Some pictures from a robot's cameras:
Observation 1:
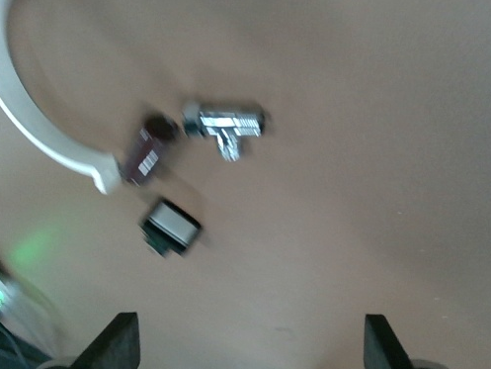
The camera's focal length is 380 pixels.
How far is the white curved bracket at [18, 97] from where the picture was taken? 13.7 inches
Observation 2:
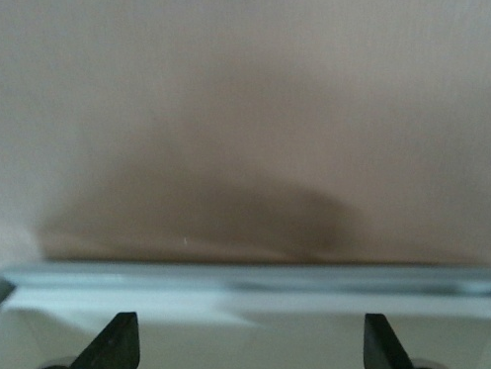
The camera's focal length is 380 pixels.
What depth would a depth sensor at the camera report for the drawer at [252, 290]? 7.5 inches
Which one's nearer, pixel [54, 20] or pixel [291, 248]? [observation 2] pixel [54, 20]
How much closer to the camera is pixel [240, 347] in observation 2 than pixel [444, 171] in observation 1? 2.0 inches
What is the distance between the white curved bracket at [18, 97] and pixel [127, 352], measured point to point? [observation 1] 11.4 inches
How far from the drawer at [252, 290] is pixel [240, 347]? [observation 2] 1.5 inches
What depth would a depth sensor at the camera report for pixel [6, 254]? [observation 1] 21.5 inches
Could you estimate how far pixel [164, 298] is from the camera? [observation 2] 7.7 inches
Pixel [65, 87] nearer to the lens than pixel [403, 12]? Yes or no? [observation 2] no
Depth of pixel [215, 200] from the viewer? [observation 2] 7.5 inches
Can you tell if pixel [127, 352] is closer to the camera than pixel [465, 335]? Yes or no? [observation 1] yes
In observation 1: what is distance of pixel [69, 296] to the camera 22.0 inches
